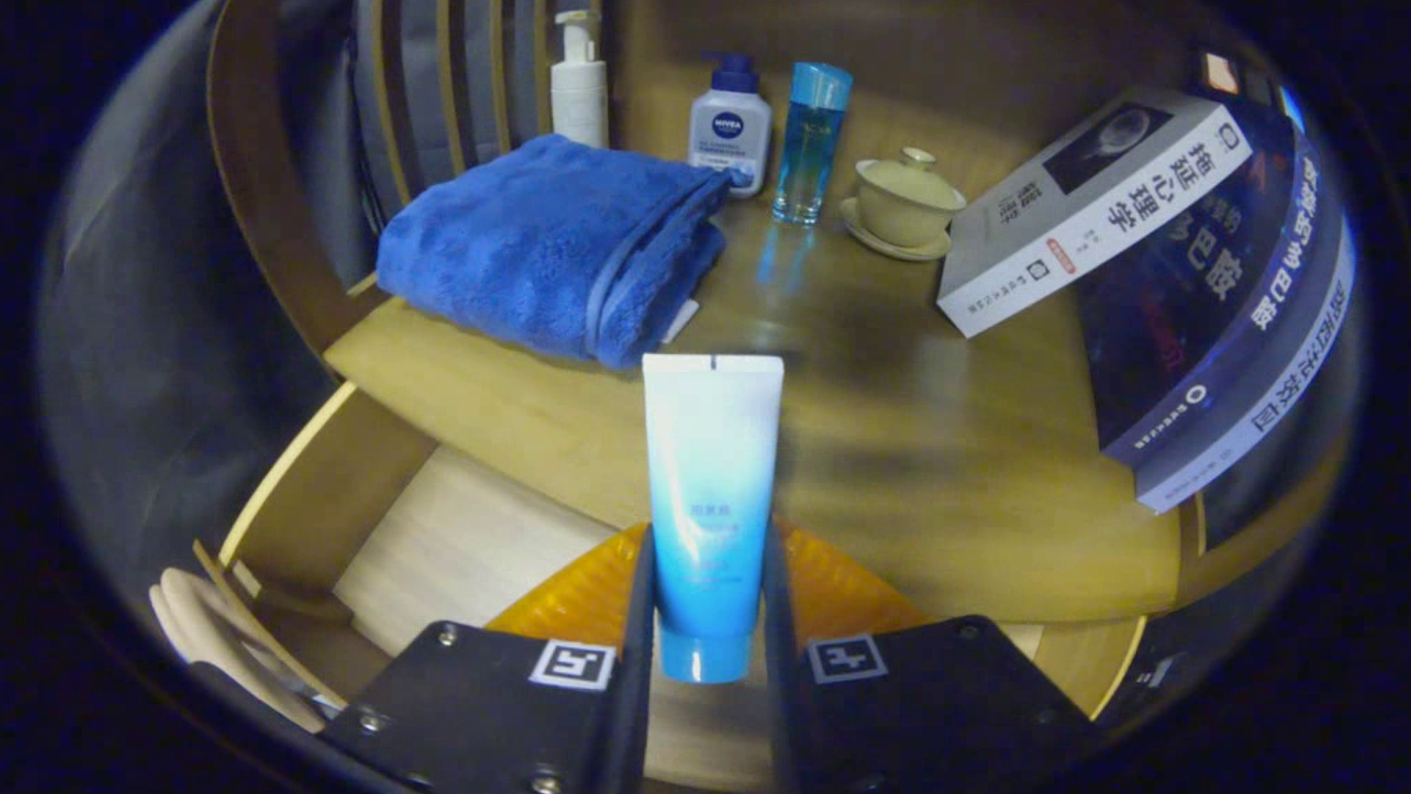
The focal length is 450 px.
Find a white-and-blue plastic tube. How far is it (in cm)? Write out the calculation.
Position in the image: (709, 392)
Edges: (652, 518), (769, 518)
Apparent span = 769 - 652 = 117 px
Physical span ≈ 3.2 cm
Depth = focal length × physical span / apparent span = 450 × 3.2 / 117 = 12.3 cm
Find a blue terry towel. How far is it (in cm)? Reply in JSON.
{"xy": [556, 251], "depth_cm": 17.8}
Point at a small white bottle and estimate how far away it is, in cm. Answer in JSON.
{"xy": [728, 115], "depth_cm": 27.9}
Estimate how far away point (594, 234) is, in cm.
18.5
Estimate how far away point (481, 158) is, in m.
0.258
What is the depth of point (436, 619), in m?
0.193
